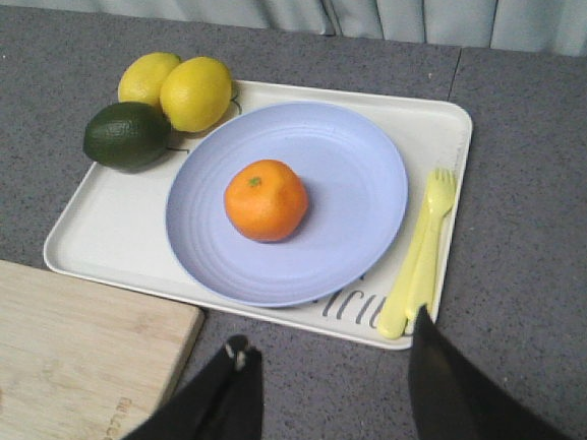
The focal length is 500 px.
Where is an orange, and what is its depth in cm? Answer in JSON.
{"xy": [266, 197], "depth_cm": 42.1}
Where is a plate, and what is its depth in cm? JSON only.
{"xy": [349, 166], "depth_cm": 50.6}
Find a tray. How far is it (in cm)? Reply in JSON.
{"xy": [107, 238], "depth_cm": 50.0}
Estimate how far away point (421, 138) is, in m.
0.51
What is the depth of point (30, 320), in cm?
45.1
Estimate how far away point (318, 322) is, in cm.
42.2
